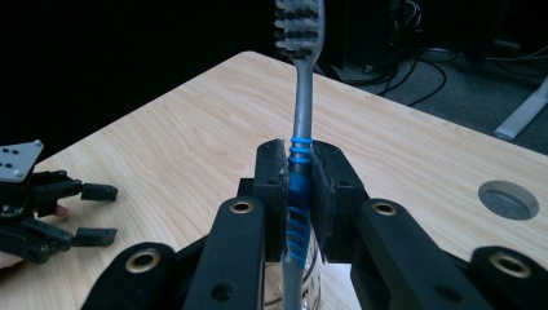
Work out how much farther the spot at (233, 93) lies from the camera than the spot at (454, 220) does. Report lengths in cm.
24.0
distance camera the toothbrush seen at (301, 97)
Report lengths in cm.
10.1
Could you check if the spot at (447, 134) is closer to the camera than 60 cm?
Yes.
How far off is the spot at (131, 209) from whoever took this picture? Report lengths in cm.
36.3
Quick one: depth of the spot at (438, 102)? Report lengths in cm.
145.2
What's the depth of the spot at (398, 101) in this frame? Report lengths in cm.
150.6
